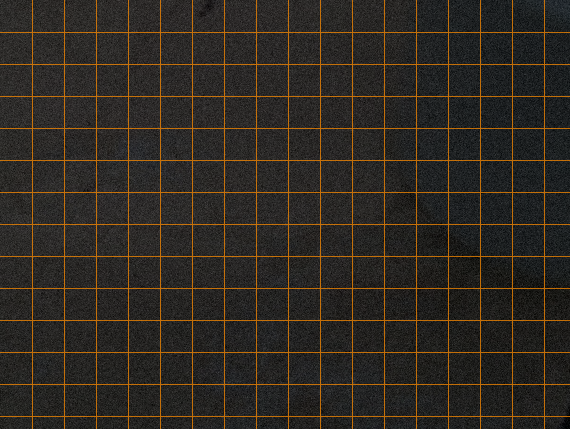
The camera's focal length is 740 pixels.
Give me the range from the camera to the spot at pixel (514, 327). Approximately 16.1 cm.
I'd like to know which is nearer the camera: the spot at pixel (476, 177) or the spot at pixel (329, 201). The spot at pixel (476, 177).
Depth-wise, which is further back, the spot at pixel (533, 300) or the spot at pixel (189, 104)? The spot at pixel (189, 104).
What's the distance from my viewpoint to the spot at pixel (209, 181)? Approximately 18.0 cm.
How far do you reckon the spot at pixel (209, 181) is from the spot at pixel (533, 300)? Approximately 7.6 cm.
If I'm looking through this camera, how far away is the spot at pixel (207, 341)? Approximately 15.9 cm.
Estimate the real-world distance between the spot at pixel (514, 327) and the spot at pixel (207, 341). Approximately 6.3 cm.
